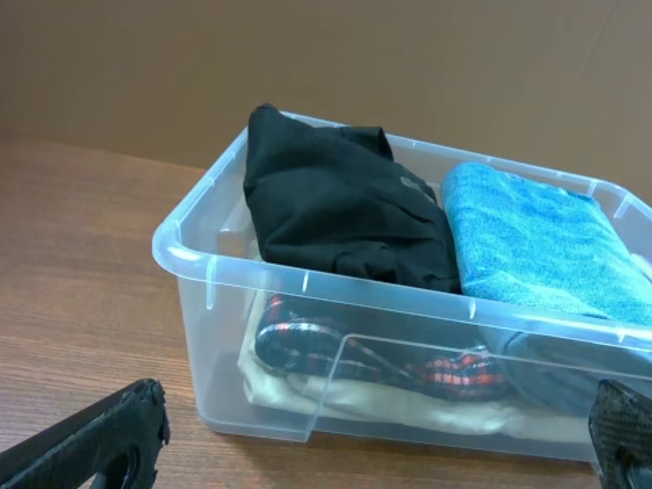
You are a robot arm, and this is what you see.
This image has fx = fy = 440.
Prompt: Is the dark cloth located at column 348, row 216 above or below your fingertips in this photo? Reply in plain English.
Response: The dark cloth located at column 348, row 216 appears above the fingertips in the photo.

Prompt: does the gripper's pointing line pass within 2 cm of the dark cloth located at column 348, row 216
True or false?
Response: false

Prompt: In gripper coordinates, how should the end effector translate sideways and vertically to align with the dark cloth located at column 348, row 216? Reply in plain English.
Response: The alignment correction needed for the dark cloth located at column 348, row 216 in the end effector's frame is 2.1 cm left and 3.3 cm down.

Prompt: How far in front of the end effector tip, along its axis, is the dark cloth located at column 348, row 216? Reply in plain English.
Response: To be level with the dark cloth located at column 348, row 216, the gripper must still advance 18.4 cm.

